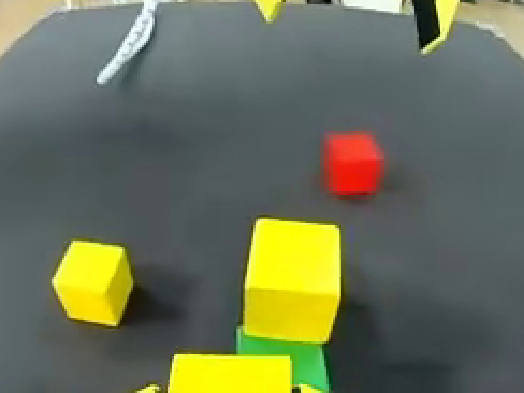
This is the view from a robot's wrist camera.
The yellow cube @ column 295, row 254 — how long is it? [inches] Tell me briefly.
About 1.6 inches.

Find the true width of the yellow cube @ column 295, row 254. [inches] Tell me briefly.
Probably around 1.1 inches.

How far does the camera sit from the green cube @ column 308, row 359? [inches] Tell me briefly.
About 5.9 inches.

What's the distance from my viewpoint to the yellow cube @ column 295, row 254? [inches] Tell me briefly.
Roughly 5.7 inches from the viewpoint.

